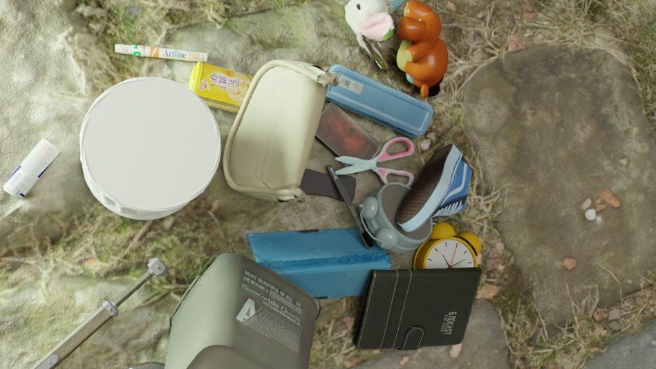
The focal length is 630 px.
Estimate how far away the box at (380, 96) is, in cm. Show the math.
Edge pixels: (328, 71), (432, 118)
Actual size ≈ 20.6 cm
Size in the image = √((432 − 328)² + (118 − 71)²) = 114 px
Depth = focal length × actual size ÷ size in the image = 630 × 20.6 ÷ 114 = 113.8 cm
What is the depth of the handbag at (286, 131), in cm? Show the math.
Edge pixels: (294, 61), (255, 197)
Actual size ≈ 22.2 cm
Size in the image = √((294 − 255)² + (197 − 61)²) = 141 px
Depth = focal length × actual size ÷ size in the image = 630 × 22.2 ÷ 141 = 99.2 cm
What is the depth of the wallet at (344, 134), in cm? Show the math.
Edge pixels: (323, 109), (375, 156)
Actual size ≈ 12.3 cm
Size in the image = √((375 − 323)² + (156 − 109)²) = 70 px
Depth = focal length × actual size ÷ size in the image = 630 × 12.3 ÷ 70 = 110.7 cm
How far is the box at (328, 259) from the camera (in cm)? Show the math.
Edge pixels: (257, 262), (390, 256)
Actual size ≈ 22.5 cm
Size in the image = √((390 − 257)² + (262 − 256)²) = 133 px
Depth = focal length × actual size ÷ size in the image = 630 × 22.5 ÷ 133 = 106.6 cm
